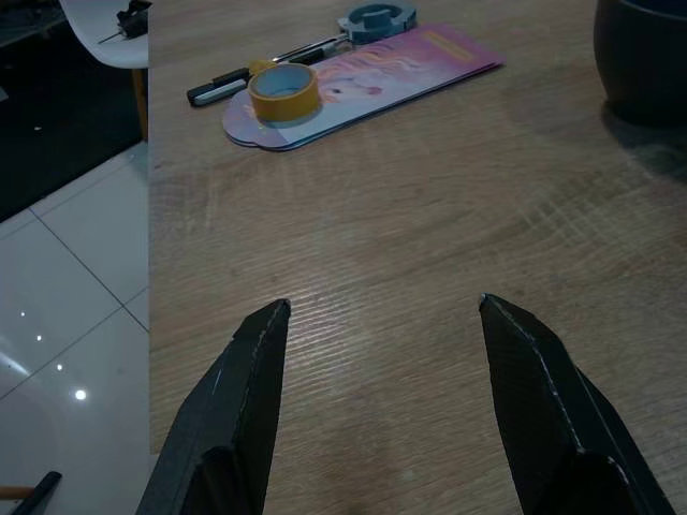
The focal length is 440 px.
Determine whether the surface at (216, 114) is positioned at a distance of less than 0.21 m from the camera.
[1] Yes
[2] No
2
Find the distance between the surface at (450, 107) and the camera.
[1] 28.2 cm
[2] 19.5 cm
1
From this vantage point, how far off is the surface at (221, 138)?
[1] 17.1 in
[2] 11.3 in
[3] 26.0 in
2
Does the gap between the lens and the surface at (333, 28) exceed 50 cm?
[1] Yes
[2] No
2
